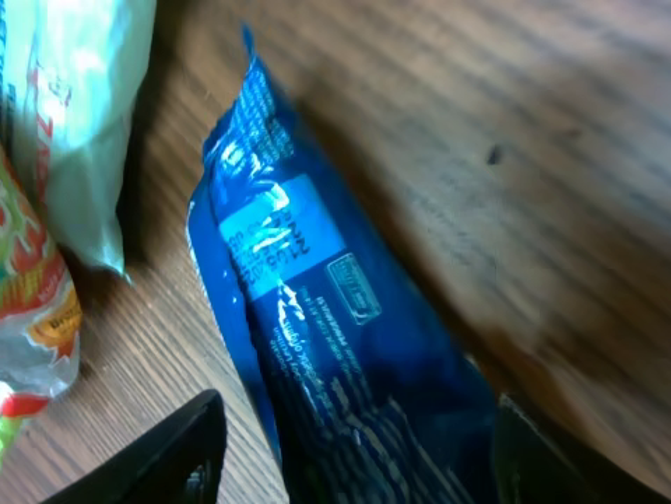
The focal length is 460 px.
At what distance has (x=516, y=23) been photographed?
0.100 meters

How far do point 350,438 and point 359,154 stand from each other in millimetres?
70

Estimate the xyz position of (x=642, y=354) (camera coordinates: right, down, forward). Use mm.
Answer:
(70, 23, 100)

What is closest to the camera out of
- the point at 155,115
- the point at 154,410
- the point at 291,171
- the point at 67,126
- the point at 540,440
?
the point at 540,440

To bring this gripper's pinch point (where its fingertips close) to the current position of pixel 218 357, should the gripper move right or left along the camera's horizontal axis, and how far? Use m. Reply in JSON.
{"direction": "left", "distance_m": 0.043}

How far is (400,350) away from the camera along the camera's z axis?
9.5cm

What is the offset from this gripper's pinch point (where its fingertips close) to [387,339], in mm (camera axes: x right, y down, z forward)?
(7, -16, 0)

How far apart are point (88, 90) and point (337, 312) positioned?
0.290ft

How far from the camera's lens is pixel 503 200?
107 millimetres

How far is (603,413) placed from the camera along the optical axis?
105mm

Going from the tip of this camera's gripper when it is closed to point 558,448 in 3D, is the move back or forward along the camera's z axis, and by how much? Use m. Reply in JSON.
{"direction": "back", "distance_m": 0.028}

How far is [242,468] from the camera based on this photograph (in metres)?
0.155

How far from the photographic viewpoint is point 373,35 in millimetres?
114

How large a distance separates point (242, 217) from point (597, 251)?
0.264 ft

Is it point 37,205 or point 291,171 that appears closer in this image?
point 291,171

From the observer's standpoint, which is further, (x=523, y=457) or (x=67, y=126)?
(x=67, y=126)

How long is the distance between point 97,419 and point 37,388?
30 millimetres

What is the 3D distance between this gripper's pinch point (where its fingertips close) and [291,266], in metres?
0.034

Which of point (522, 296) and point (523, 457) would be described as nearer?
point (523, 457)

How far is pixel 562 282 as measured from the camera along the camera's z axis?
0.343 ft

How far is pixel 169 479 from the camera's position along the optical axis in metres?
0.071

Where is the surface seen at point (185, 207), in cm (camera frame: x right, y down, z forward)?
(-4.8, -1.4, 14.8)

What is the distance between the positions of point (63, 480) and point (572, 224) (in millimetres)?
223

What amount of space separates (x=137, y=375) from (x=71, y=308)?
0.035m

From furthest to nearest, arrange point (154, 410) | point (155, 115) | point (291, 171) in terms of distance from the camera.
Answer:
point (154, 410)
point (155, 115)
point (291, 171)

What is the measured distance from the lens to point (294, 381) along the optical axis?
9.6 centimetres

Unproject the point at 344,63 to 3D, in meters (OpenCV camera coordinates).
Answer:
(0.003, -0.049, 0.119)
